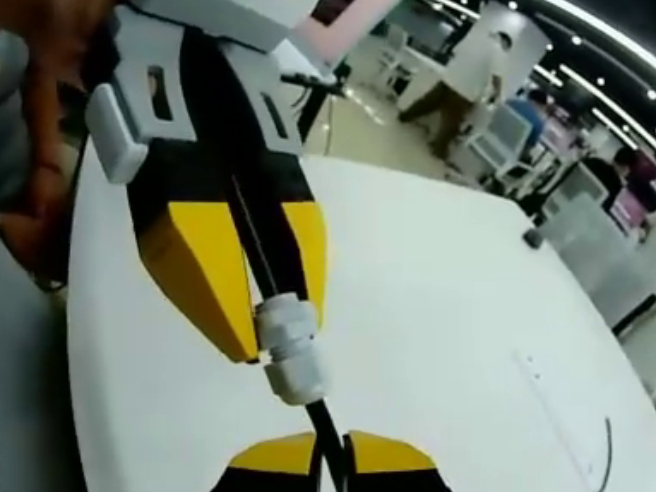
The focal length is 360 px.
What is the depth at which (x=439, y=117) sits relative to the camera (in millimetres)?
3618

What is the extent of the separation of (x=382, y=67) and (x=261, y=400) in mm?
4528

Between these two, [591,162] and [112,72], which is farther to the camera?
[591,162]

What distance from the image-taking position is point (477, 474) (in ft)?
1.05

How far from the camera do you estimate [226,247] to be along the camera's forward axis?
3.96 inches

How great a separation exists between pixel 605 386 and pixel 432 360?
1.787 ft

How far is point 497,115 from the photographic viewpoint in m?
2.55

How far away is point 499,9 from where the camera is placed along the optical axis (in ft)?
13.22

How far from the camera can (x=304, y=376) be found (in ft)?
0.32

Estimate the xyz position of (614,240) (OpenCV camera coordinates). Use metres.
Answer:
(0.940, -0.025, 0.919)

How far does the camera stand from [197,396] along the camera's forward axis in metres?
0.27

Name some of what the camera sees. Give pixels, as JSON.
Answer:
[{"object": "cable", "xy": [321, 434]}]

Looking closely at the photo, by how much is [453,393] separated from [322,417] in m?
0.35

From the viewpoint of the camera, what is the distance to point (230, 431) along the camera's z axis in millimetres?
257

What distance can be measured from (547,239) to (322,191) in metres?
0.89

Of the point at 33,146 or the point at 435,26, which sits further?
the point at 435,26

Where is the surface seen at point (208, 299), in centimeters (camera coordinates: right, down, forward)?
(-3.3, 1.5, 9.6)

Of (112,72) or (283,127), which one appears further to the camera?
(283,127)
